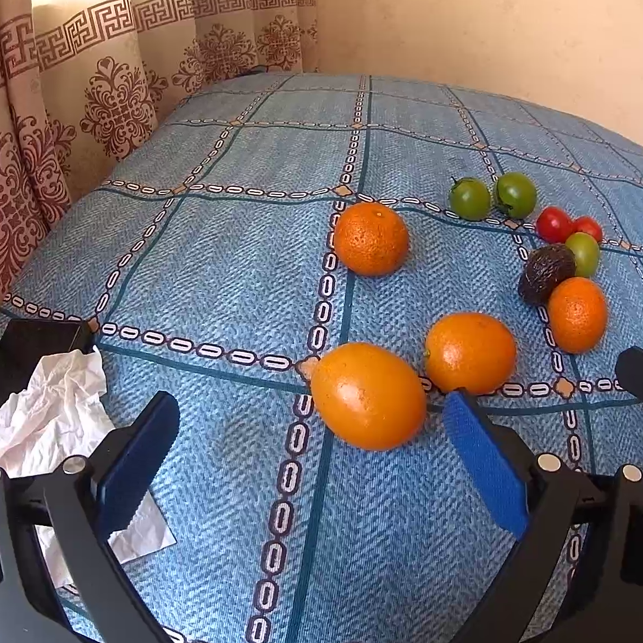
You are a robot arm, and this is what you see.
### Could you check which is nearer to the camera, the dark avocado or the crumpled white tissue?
crumpled white tissue

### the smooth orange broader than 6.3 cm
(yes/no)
No

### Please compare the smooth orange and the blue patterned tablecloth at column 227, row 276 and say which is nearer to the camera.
smooth orange

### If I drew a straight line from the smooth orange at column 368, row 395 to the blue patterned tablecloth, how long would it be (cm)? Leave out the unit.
11

